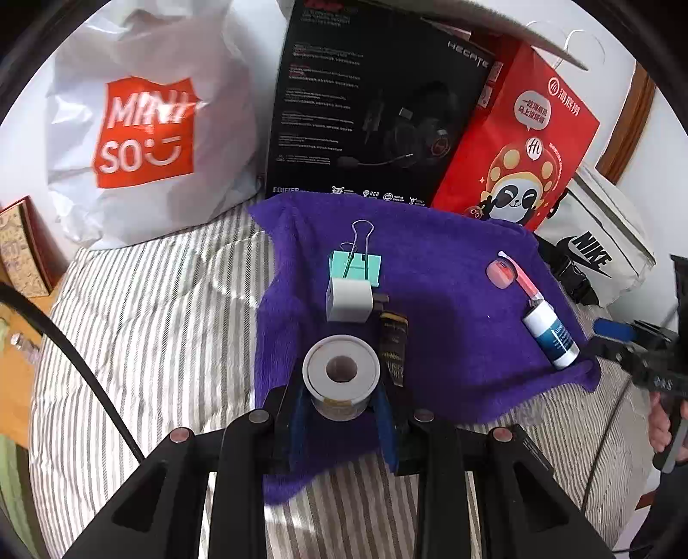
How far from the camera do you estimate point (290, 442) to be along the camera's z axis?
0.069 m

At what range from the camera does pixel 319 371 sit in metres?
0.097

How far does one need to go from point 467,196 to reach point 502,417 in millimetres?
257

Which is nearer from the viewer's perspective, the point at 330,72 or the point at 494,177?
the point at 330,72

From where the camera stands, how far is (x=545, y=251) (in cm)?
35.2

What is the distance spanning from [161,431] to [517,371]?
29.4 centimetres

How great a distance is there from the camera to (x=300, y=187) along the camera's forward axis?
10.46 inches

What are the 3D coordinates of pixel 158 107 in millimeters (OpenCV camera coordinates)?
(-115, -122, 104)

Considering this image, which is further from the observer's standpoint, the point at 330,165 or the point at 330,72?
the point at 330,165

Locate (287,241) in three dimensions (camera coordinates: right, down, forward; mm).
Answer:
(-40, -43, 192)

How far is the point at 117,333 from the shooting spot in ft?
0.498

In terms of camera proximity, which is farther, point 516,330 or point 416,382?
point 516,330

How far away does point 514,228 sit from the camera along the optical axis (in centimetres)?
30.3

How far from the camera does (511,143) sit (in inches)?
9.00

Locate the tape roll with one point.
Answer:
(341, 376)

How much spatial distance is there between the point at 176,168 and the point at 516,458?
24.1 centimetres

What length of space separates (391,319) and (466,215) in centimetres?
21.3

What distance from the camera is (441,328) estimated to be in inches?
8.46
